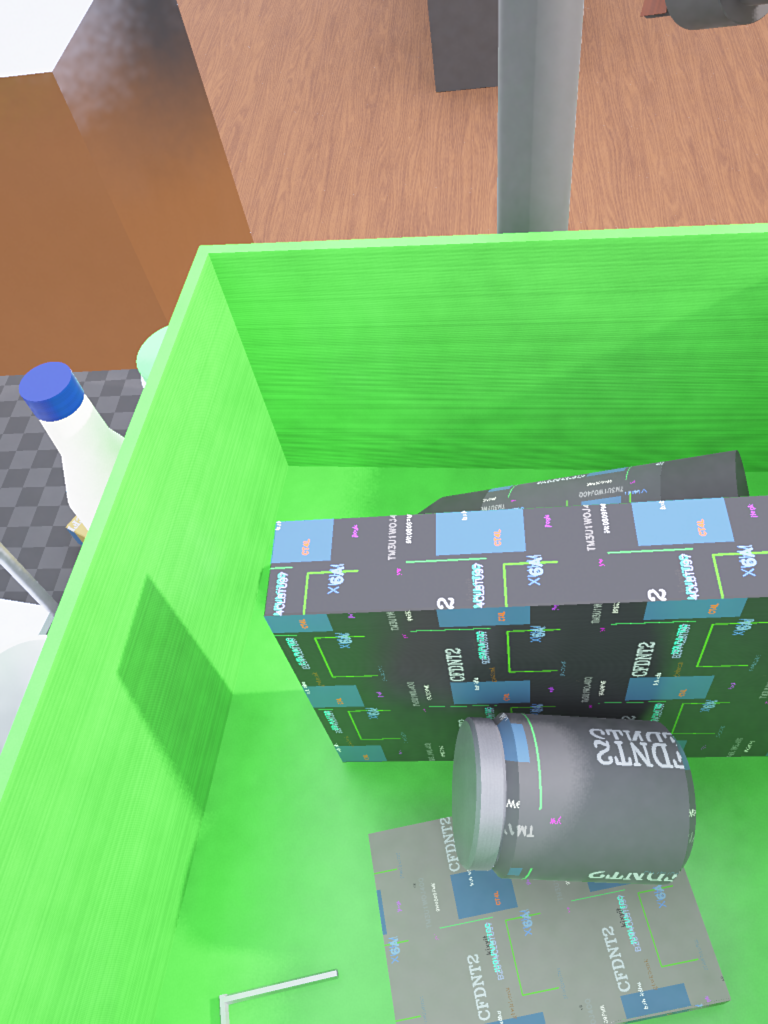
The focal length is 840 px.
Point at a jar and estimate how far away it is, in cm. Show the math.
Position in the image: (572, 799)
Edges: (452, 793), (695, 803)
Size in the image = sqrt((695 - 452)**2 + (803 - 793)**2) = 243 px
Actual size ~ 12.5 cm
Distance = focal length * actual size / size in the image = 840 * 12.5 / 243 = 43.2 cm
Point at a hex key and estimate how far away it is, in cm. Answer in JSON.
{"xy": [272, 990], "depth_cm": 47.4}
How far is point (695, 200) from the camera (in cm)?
220.1
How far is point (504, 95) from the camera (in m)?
0.49
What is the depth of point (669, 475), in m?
0.48
